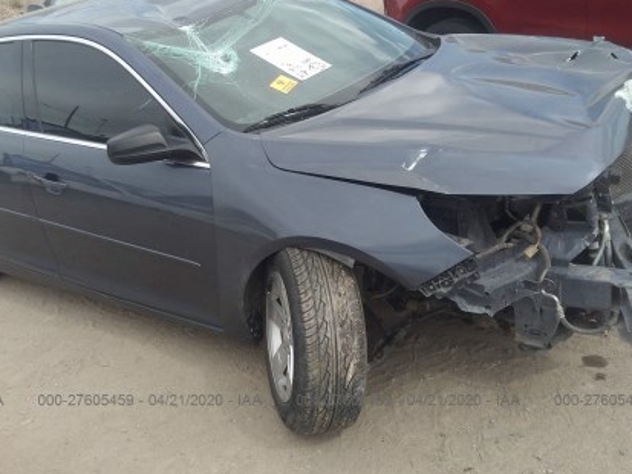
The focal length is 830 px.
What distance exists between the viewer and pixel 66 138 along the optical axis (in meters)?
3.93

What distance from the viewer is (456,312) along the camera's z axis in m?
3.70

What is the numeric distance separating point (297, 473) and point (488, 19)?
183 inches

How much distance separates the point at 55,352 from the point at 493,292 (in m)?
2.45

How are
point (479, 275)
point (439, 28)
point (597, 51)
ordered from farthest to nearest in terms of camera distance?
point (439, 28) > point (597, 51) > point (479, 275)

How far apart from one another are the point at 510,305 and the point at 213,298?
125 centimetres

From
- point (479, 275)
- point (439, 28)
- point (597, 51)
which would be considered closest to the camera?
point (479, 275)

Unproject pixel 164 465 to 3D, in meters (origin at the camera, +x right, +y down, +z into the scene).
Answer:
(-0.62, 0.93, 3.41)

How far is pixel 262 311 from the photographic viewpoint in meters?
3.62

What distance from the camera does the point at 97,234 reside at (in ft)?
12.8

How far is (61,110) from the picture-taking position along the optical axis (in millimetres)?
3974

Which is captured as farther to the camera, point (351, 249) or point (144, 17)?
point (144, 17)

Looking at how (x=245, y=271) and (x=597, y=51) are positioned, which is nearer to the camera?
(x=245, y=271)

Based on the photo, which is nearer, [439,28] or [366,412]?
[366,412]

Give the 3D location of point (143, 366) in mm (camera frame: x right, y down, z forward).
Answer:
(-852, 636, 4093)

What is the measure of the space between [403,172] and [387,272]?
379mm

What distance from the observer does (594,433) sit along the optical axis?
3.28 metres

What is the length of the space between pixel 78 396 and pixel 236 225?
1.29 m

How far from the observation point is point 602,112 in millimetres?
3286

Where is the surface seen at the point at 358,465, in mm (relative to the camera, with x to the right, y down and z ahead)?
(165, 886, 3264)

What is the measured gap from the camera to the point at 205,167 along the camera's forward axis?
3.42 m

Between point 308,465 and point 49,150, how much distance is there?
1.95 m

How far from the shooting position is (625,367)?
3.61 meters
